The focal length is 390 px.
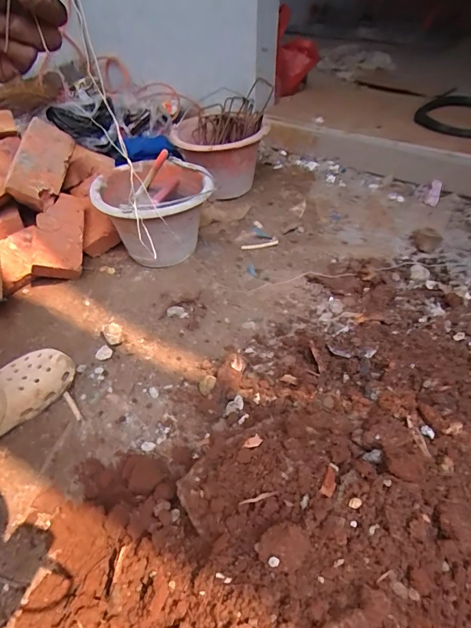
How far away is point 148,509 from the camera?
1.462 ft

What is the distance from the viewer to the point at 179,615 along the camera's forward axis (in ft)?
1.07

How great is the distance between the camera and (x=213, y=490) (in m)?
0.40

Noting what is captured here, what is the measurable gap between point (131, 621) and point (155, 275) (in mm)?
624

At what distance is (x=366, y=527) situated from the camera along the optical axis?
0.33m

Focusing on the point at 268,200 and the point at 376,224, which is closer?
the point at 376,224

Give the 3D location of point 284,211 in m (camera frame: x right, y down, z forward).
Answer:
(0.127, -0.265, 1.014)

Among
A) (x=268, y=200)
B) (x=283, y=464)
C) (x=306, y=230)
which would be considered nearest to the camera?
(x=283, y=464)

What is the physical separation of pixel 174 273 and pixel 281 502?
0.58m

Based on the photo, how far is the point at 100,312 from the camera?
776mm

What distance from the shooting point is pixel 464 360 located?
1.816 ft

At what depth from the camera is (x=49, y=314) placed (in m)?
0.77

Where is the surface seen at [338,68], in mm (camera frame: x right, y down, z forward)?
(375, -896, 1425)

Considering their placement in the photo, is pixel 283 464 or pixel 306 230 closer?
pixel 283 464

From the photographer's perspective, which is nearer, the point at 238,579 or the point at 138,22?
the point at 238,579

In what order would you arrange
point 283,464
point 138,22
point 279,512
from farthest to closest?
point 138,22
point 283,464
point 279,512

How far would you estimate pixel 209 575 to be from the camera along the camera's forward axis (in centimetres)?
33.5

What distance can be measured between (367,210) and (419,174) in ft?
0.53

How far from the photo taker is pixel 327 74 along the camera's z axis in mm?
1453

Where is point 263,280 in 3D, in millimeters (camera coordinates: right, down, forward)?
(57, -69, 809)

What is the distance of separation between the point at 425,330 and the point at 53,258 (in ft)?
2.29

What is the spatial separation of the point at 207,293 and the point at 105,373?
25.4 centimetres

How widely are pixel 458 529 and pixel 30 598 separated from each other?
44.5cm
